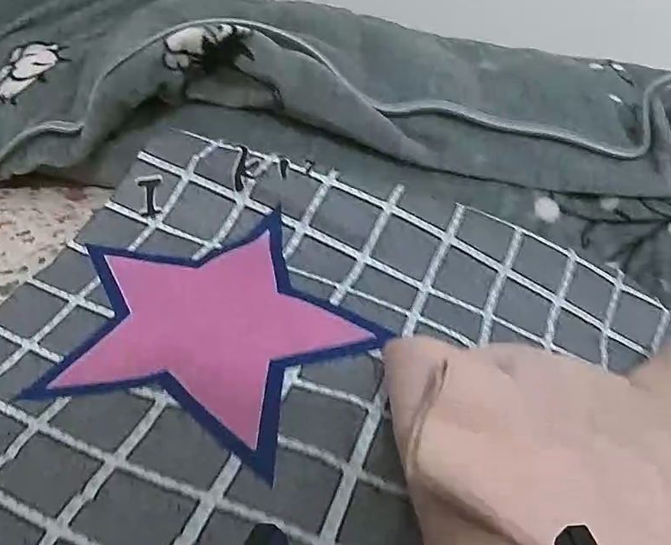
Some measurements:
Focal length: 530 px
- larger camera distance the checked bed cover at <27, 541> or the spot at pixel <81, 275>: The spot at pixel <81, 275>
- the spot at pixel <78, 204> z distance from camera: 40.7 cm
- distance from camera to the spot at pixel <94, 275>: 28.2 cm
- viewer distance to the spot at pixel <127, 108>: 38.8 cm
